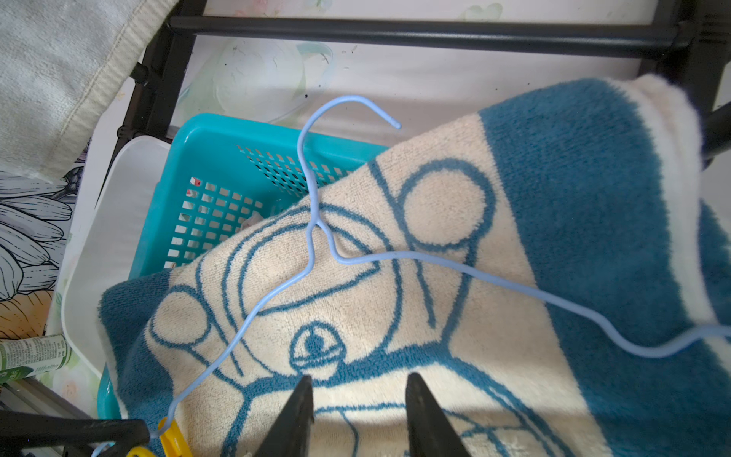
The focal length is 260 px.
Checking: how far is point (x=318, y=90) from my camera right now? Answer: Looks like 30.4 centimetres.
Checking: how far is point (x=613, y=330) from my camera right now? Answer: Looks like 11.0 centimetres.
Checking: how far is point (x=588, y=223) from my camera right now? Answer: Looks like 10.6 centimetres.
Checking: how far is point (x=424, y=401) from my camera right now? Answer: Looks like 7.7 centimetres.
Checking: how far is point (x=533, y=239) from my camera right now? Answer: Looks like 11.8 centimetres.
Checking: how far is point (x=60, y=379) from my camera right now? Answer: Looks like 39.2 centimetres.
